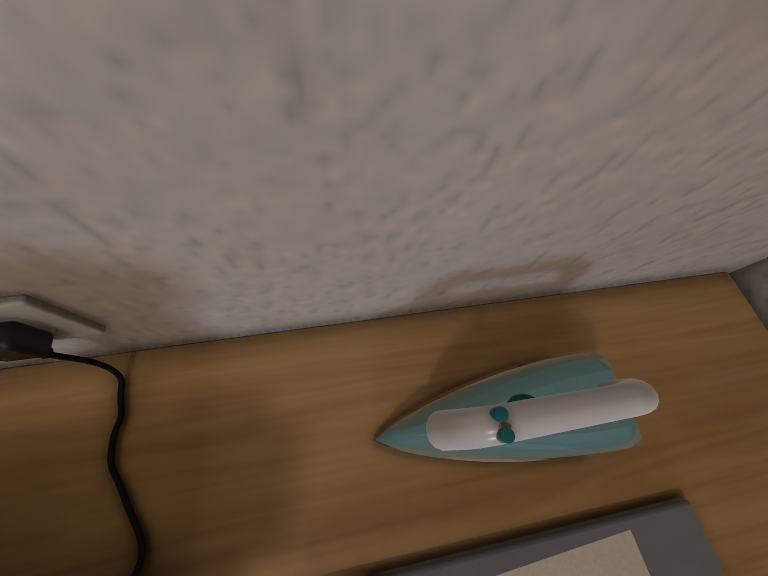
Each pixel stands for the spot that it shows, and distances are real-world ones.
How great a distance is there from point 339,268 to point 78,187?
17.1 centimetres

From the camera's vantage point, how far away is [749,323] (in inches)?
18.57

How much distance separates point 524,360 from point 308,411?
0.950 feet

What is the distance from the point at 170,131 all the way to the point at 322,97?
69 millimetres

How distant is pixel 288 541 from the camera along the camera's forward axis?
1.054ft

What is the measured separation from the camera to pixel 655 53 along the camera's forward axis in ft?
0.461

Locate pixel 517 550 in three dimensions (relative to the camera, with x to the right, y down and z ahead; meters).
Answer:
(0.138, 0.272, 0.321)

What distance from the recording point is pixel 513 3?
11.3 cm

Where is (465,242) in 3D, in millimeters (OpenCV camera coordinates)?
(72, -40, 274)

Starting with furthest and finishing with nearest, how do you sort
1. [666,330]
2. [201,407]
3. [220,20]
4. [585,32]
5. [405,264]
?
[666,330], [201,407], [405,264], [585,32], [220,20]

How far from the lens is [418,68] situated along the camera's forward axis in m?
0.129

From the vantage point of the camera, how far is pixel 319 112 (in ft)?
0.458

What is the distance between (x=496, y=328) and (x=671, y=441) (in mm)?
252

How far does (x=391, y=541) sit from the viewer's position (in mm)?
328

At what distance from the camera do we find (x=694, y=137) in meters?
0.197

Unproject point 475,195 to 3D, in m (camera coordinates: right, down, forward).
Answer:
(0.063, -0.064, 0.215)

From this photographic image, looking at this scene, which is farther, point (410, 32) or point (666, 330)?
point (666, 330)

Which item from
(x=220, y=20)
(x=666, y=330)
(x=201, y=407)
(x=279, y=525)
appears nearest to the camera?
(x=220, y=20)

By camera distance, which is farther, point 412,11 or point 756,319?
point 756,319

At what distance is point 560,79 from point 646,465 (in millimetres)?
459

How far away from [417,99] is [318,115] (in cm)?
4.6

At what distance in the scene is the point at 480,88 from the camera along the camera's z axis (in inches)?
5.59

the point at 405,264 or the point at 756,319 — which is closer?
the point at 405,264
